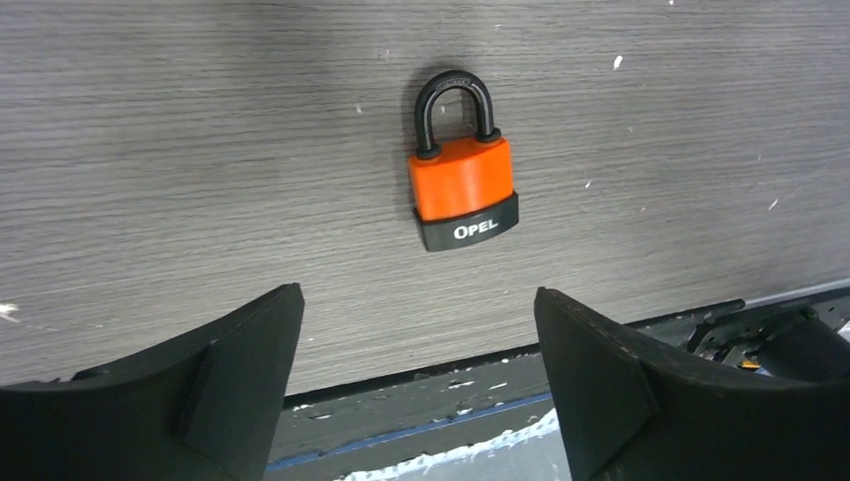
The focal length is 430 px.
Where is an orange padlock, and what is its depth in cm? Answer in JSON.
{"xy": [463, 191], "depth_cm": 17.8}
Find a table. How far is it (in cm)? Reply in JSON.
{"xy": [150, 150], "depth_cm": 15.4}
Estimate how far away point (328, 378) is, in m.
0.26
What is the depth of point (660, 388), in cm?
7.2
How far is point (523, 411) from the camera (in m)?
0.35
